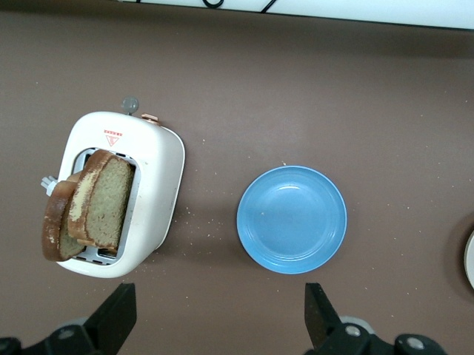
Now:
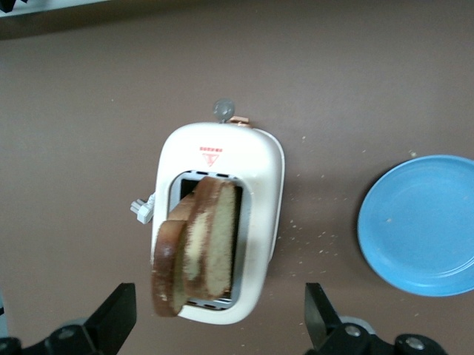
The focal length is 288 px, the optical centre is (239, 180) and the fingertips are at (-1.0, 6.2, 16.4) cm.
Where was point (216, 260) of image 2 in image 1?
[101, 214]
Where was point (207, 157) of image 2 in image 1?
[109, 138]
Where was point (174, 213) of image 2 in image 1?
[72, 177]
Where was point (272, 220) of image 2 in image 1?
[159, 196]
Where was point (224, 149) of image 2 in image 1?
[123, 134]
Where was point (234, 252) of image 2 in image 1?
[123, 218]
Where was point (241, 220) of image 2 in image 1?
[132, 192]
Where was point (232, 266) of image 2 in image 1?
[120, 229]
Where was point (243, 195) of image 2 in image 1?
[135, 172]
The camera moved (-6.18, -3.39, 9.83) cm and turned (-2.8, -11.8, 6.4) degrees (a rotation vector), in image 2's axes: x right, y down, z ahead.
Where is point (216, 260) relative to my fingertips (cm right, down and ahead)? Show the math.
Same point in image 1: (101, 214)
Lens distortion: small
With the camera's turn undone = (101, 214) rotated by (2.8, 11.8, -6.4) degrees = (172, 209)
Parallax in y = 209 - 260 = -51 px
Pixels from centre = 209 - 180 = 29 px
Depth = (focal length * move down - pixels from centre * move ahead) / parallax = (288 * (-3.39) - 29 * 9.83) / (-51) = (-976.32 - 285.07) / (-51) = -1261.39 / (-51) = 24.7 cm
Right of the camera = (x - centre x) * depth / focal length = (216 - 239) * 24.7 / 288 = -2.0 cm
Down from the camera = (y - centre y) * depth / focal length = (260 - 180) * 24.7 / 288 = 6.9 cm
From the fingertips = (right, down, depth) - fingertips = (-2.0, 6.9, 24.7) - (-1.0, 6.2, 16.4) = (-1.0, 0.7, 8.3) cm
Between the fingers? no
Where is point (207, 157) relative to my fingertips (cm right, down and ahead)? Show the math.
Same point in image 1: (109, 138)
Lens distortion: small
With the camera's turn undone = (109, 138) rotated by (2.8, 11.8, -6.4) degrees = (170, 138)
Parallax in x = 170 - 207 = -37 px
Pixels from centre = 170 - 239 = -69 px
Depth = (focal length * move right - pixels from centre * move ahead) / parallax = (288 * (-6.18) - (-69) * 9.83) / (-37) = (-1779.84 - (-678.27)) / (-37) = -1101.57 / (-37) = 29.8 cm
Right of the camera = (x - centre x) * depth / focal length = (207 - 239) * 29.8 / 288 = -3.3 cm
Down from the camera = (y - centre y) * depth / focal length = (157 - 180) * 29.8 / 288 = -2.4 cm
From the fingertips = (right, down, depth) - fingertips = (-3.3, -2.4, 29.8) - (-1.0, 6.2, 16.4) = (-2.3, -8.6, 13.4) cm
Between the fingers? no
